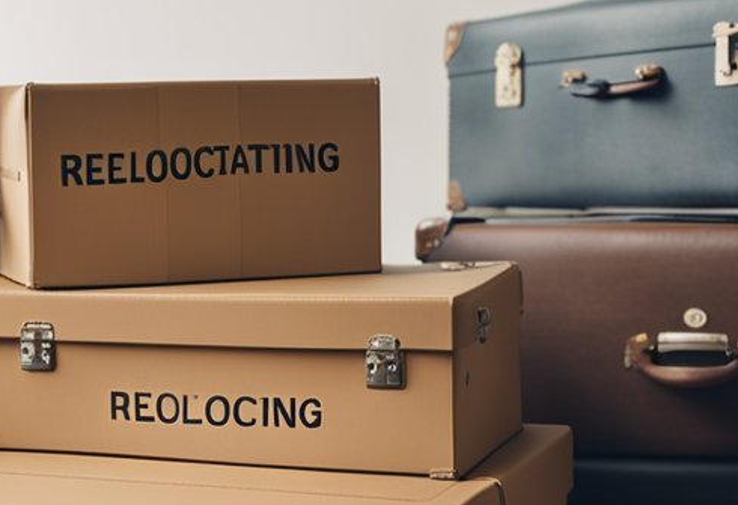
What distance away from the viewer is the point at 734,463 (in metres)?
2.39

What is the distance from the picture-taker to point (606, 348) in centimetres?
238

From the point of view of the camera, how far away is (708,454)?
2388 mm

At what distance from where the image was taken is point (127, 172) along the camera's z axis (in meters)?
1.95

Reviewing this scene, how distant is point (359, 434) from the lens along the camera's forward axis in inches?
73.1

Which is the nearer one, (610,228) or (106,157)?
(106,157)

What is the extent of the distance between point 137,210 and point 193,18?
1.29m

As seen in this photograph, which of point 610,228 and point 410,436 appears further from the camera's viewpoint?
point 610,228

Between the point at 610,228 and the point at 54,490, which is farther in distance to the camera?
the point at 610,228

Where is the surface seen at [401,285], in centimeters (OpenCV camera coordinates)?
(4, 4, 195)

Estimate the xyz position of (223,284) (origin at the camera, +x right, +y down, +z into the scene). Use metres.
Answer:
(-0.19, 0.04, 1.99)

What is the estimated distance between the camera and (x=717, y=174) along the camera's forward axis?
241 centimetres

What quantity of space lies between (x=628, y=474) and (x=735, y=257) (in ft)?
1.19

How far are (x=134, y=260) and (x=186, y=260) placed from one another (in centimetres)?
7

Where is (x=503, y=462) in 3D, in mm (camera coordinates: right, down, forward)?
(168, 266, 1981)

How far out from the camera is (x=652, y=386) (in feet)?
7.82

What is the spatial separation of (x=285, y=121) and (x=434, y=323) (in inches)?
15.3

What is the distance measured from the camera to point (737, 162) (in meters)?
2.39

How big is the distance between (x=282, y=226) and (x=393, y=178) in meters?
1.20

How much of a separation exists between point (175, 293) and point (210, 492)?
26 centimetres

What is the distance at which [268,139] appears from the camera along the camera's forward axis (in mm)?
2030
